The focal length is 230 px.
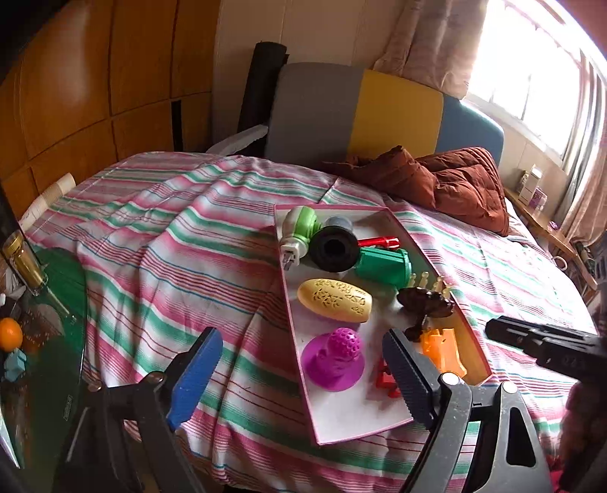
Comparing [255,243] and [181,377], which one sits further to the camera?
[255,243]

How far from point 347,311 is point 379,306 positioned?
0.182 feet

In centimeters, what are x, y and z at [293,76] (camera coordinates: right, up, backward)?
(-3.6, 85.2, -80.1)

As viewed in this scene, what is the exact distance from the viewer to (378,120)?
0.81 meters

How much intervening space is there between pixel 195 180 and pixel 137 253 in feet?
0.77

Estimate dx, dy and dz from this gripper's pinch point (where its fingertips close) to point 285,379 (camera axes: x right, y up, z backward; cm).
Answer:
(-1.3, -6.3, -5.1)

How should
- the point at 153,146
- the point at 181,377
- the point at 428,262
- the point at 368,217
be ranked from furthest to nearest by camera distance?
the point at 153,146
the point at 368,217
the point at 428,262
the point at 181,377

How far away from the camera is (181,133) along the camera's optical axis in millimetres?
959

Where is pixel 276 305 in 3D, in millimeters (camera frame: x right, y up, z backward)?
(-25, -41, -233)

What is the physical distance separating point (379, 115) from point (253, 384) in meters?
1.03

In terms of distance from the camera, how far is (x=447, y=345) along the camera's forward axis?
0.17m

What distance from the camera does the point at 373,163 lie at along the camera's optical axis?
44.1 centimetres

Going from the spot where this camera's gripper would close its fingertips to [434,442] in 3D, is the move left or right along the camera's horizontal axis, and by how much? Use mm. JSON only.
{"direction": "right", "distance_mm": 36}

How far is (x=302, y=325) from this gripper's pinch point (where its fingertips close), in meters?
0.09

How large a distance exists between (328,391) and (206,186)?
412 mm

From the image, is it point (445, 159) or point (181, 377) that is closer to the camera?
point (181, 377)

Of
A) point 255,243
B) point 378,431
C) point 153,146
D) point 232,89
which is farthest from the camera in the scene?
point 232,89

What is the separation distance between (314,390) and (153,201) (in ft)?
1.38

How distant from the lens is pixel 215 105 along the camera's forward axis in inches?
44.59

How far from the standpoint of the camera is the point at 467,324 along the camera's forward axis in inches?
7.92

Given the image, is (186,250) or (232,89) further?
(232,89)

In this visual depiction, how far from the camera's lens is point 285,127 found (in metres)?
0.92

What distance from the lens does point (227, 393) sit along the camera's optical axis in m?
0.16

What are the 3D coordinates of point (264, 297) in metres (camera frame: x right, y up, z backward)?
(-0.038, -0.034, -0.241)

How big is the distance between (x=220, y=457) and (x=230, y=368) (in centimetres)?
8.1

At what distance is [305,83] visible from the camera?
2.643 ft

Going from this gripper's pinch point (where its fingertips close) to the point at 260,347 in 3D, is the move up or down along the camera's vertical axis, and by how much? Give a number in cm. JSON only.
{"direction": "down", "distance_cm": 4.0}
